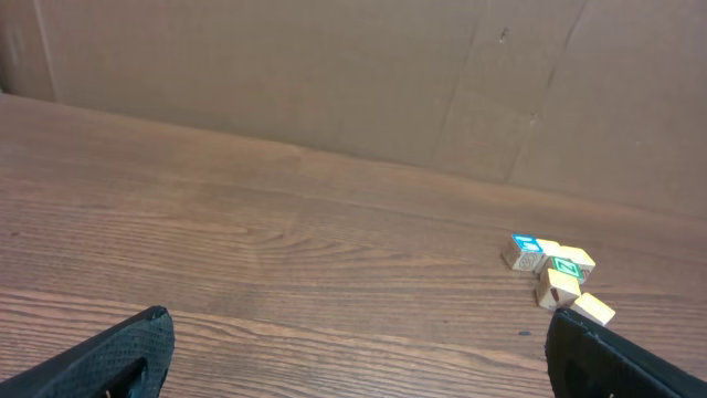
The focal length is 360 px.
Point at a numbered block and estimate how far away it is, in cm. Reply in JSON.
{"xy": [588, 305], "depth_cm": 34.2}
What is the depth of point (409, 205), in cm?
51.2
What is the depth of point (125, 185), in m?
0.42
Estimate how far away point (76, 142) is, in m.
0.48
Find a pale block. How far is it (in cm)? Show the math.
Pixel: (521, 254)
Edges: (503, 252), (541, 252)
Size in pixels = 541 - 503 = 38 px
Physical size ≈ 4.3 cm
Distance from the camera = focal length × physical size / size in pixels = 360 × 4.3 / 38 = 40.7 cm
